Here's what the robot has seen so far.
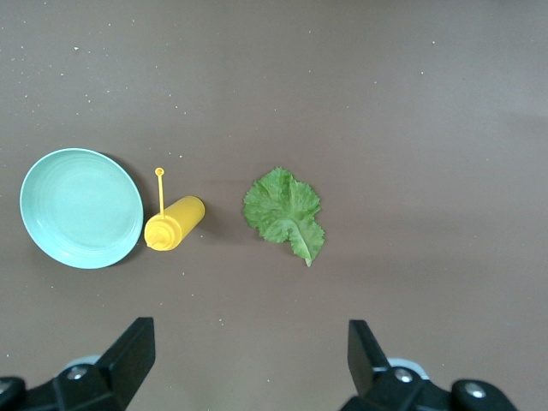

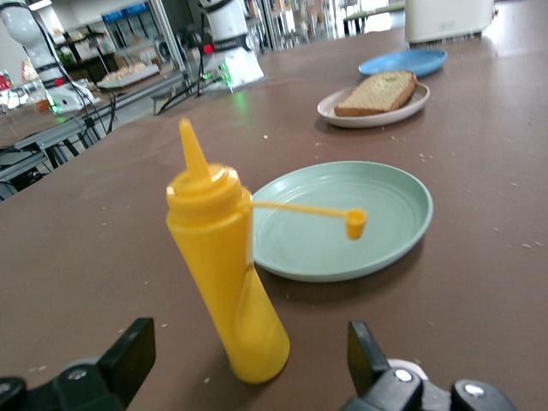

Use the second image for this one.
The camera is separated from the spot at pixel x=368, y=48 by 113.1 centimeters.
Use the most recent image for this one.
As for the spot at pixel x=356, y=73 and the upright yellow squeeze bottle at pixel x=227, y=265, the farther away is the spot at pixel x=356, y=73.
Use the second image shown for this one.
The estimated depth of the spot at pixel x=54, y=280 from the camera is 39.3 centimeters.
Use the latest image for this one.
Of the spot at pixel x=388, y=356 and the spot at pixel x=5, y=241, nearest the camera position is the spot at pixel x=388, y=356.
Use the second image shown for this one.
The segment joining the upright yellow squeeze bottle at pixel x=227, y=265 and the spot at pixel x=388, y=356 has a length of 13.9 centimeters.
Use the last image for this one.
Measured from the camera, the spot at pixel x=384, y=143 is 50.0 centimeters away.
